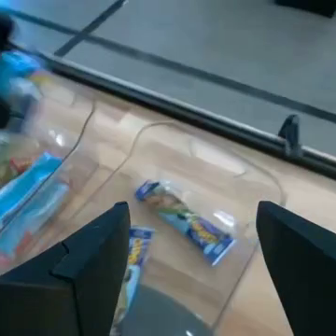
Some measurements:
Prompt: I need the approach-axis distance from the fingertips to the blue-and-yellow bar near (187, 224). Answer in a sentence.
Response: Depth-wise, along the approach, the blue-and-yellow bar near (187, 224) lies in front of the fingers by 0.230 meters.

